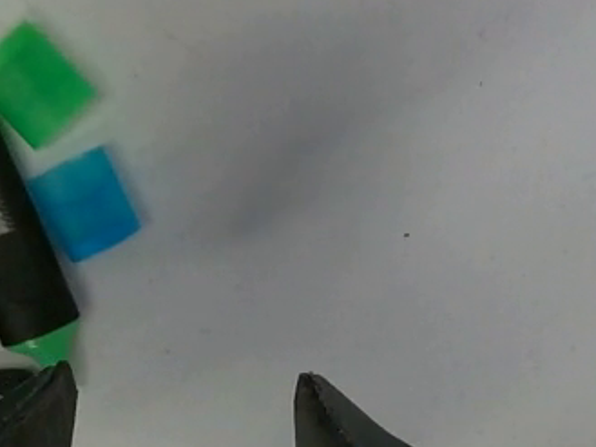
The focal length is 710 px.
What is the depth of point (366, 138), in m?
0.26
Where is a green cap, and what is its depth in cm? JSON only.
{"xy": [29, 82], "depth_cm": 21.8}
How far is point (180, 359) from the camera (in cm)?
26.0
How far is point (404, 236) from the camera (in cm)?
27.0
